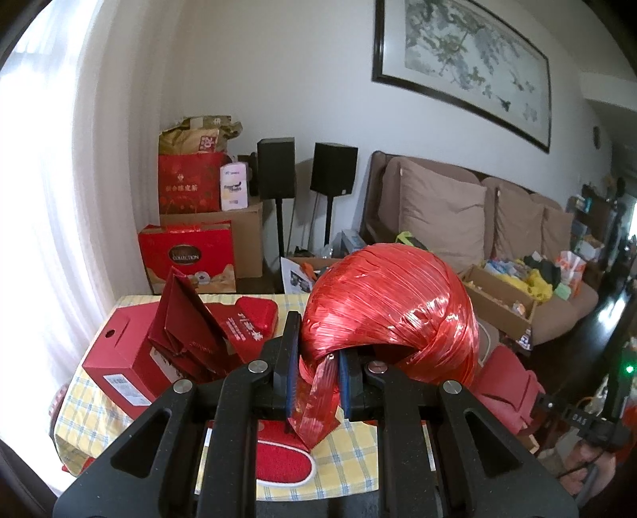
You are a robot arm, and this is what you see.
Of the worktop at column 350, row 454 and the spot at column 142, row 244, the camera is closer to the worktop at column 350, row 454.
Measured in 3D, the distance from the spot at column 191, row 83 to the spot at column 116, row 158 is 714 mm.
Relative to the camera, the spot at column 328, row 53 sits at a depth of 900 mm.
